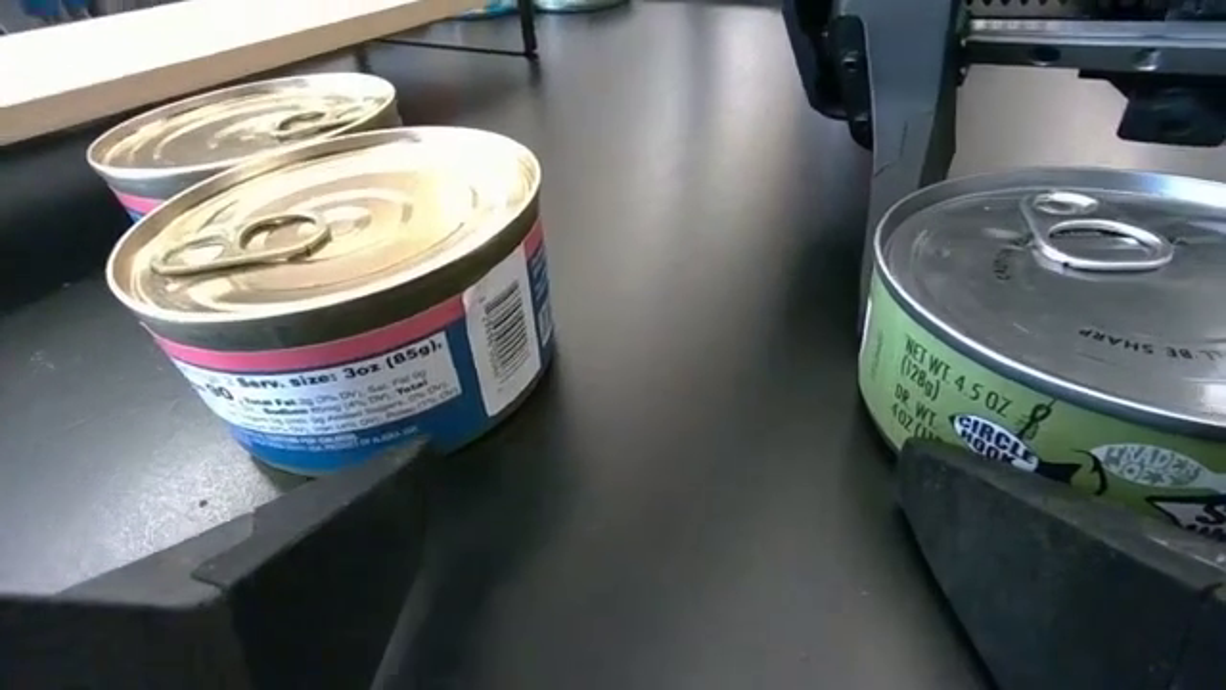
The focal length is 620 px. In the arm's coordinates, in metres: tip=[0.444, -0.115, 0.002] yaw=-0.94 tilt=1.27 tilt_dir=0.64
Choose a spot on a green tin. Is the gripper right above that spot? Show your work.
Green tin: pixel (1073, 328)
Spot straight below the gripper: (674, 490)
Error right in the picture ≈ 0.061 m
Error up in the picture ≈ 0.002 m
Picture right, in the arm's axes = (cos(yaw), sin(yaw)) = (cos(-0.94), sin(-0.94)) = (0.590, -0.808)
Picture up, in the arm's axes = (-sin(yaw), cos(yaw)) = (0.808, 0.590)
Move = error right × picture right + error up × picture up = 0.061 × (0.590, -0.808) + 0.002 × (0.808, 0.590) = (0.038, -0.048) m
Target = tip + move = (0.444, -0.115) + (0.038, -0.048) = (0.482, -0.163) m
Distance to move = √(0.038² + (-0.048)²) = 0.061 m
Lined up (within 0.02 m)? 0.061 ≥ 0.02, so no
